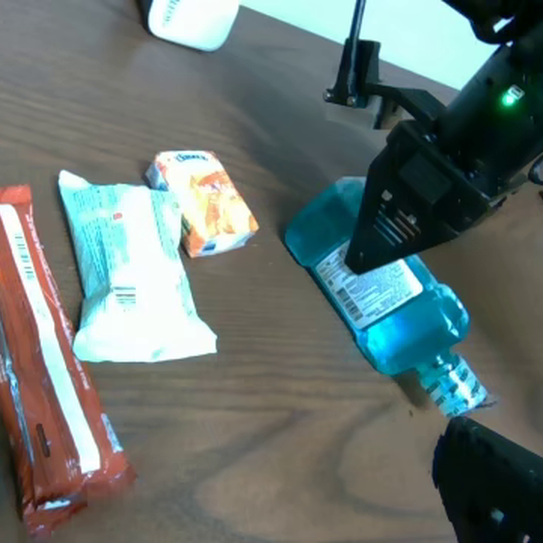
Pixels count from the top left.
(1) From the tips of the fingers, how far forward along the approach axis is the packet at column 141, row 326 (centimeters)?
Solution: ~14 cm
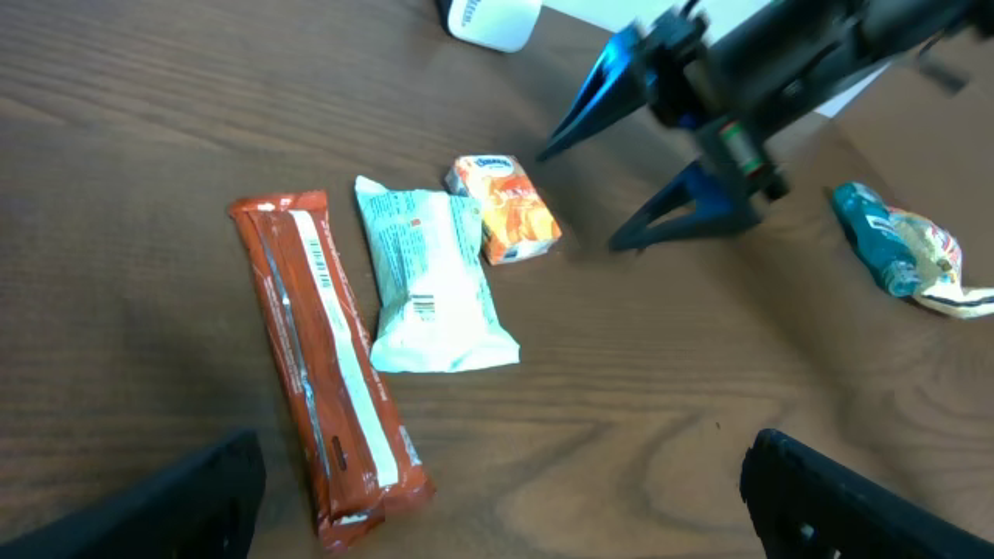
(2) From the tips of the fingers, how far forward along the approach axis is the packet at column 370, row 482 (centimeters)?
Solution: ~8 cm
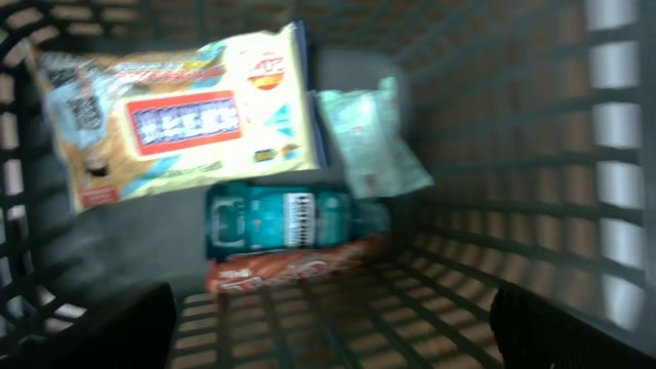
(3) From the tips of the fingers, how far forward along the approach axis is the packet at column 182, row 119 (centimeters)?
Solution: ~19 cm
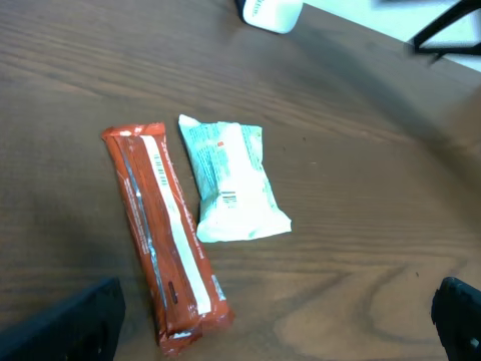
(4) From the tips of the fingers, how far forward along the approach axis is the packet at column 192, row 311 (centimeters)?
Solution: ~8 cm
